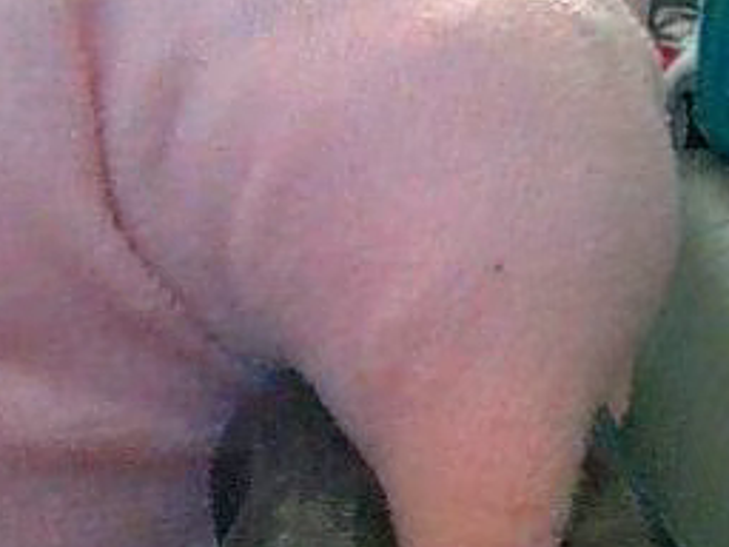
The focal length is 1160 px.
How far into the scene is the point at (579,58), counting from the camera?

The point at (579,58) sits about 8.1 centimeters away.

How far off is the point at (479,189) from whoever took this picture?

The point at (479,189) sits about 7.4 centimeters away.

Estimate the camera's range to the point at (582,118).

7.8 centimeters or so.

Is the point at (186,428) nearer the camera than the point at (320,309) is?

no

